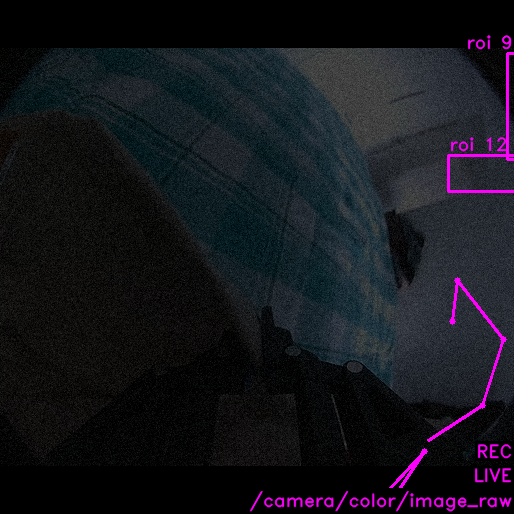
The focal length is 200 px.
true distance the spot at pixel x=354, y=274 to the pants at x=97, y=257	52 centimeters
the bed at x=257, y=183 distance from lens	27 centimeters
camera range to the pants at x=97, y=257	12 centimeters
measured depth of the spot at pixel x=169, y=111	19 centimeters
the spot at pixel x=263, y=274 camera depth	25 centimeters
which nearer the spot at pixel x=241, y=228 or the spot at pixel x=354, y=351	the spot at pixel x=241, y=228
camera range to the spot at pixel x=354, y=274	47 centimeters
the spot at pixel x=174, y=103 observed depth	19 centimeters
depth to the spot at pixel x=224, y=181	23 centimeters
